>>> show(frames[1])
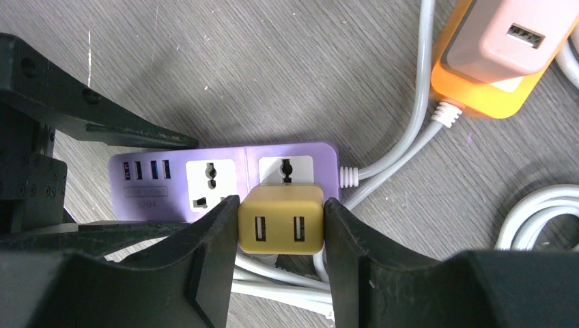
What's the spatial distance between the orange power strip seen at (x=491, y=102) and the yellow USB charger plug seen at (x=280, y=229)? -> 12.3 cm
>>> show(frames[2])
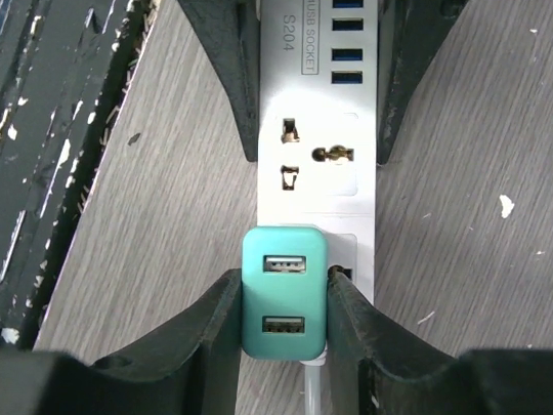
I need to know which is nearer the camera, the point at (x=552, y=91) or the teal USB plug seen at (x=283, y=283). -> the teal USB plug seen at (x=283, y=283)
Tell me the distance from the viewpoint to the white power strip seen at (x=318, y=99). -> 18.3 cm
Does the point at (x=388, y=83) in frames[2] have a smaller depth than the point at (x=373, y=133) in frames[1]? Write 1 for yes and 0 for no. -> 1
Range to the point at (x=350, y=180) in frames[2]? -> 18.1 cm
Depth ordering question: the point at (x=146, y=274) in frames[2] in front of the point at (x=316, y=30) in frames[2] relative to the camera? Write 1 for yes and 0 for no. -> 0
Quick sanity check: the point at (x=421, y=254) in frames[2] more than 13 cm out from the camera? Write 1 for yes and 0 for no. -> 1
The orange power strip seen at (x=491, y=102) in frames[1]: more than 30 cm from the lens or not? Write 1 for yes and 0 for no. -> 0
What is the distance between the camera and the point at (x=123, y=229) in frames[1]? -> 16.0 cm
